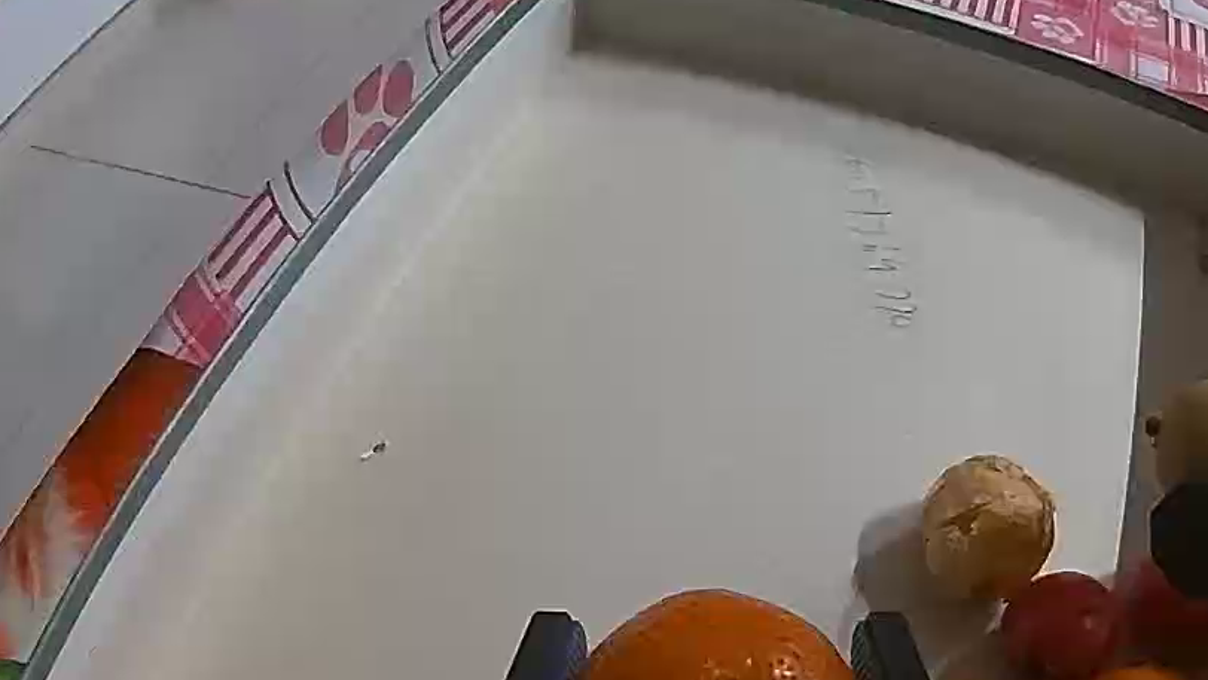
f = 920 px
With 12 o'clock as straight ahead, which is closer to the direction of the pale walnut-like fruit @ <987, 509> for a viewer in front of the camera looking back at it: 3 o'clock or 9 o'clock? Answer in JSON.

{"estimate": "9 o'clock"}

Suppose a robot drags the red fruit @ <1061, 622> a little to the right. Relative to the image, is that toward the centre or away from the centre? Answer in JSON.

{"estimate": "away from the centre"}

